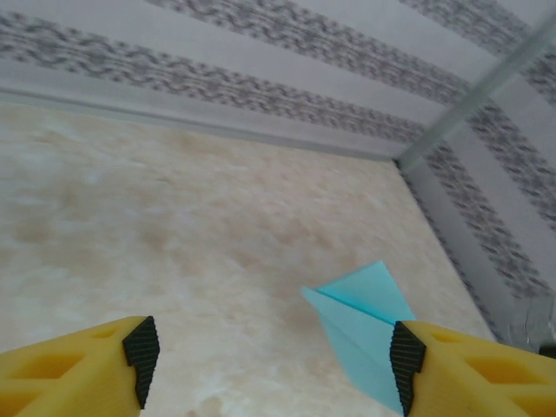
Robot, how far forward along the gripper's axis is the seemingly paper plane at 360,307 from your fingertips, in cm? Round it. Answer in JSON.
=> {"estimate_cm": 15}
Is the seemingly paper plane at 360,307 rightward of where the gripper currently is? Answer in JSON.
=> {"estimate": true}
